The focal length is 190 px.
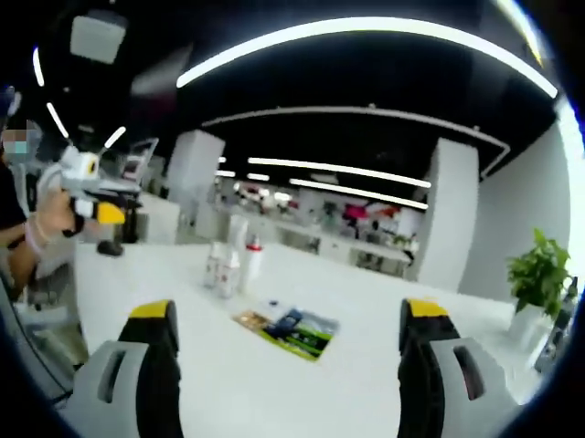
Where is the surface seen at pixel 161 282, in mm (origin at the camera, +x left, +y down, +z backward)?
(309, 154, -375)

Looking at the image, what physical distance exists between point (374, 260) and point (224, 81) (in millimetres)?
4372

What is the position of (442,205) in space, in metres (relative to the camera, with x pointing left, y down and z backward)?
(-2.071, -0.175, -2.038)

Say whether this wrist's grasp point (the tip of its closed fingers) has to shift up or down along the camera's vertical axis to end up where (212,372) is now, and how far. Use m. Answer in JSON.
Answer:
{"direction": "down", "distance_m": 0.153}

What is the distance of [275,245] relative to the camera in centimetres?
123.4

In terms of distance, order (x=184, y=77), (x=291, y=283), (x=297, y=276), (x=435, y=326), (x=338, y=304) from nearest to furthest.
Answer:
(x=435, y=326) → (x=338, y=304) → (x=291, y=283) → (x=297, y=276) → (x=184, y=77)

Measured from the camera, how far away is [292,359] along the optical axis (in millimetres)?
254

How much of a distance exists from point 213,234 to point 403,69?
392.3 cm

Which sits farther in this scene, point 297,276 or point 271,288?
point 297,276

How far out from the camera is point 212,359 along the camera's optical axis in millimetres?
212

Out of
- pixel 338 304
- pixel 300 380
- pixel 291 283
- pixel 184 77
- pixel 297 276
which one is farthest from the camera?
pixel 184 77

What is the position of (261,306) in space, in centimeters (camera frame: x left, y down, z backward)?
(6.7, 20.7, -42.4)

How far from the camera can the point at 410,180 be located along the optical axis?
151.45 inches

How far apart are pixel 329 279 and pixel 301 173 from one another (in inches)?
172.71

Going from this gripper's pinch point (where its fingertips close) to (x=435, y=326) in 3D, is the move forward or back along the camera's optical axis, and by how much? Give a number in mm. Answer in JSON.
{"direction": "back", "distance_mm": 65}

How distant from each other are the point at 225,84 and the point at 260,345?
3472 millimetres

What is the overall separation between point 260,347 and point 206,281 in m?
0.241

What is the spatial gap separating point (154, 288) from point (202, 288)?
12.5 cm

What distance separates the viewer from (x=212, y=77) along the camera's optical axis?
91.83 inches

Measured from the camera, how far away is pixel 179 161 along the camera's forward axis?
12.075ft

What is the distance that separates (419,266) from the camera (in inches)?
86.67

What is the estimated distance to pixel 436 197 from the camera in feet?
6.870

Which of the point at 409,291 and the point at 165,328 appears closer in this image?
the point at 165,328

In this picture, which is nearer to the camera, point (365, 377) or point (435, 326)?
point (435, 326)

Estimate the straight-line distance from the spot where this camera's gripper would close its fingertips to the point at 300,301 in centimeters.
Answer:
40.3

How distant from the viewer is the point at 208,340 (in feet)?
0.823

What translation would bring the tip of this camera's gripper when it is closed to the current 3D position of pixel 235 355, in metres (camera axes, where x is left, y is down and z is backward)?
(0.096, 0.156, -0.109)
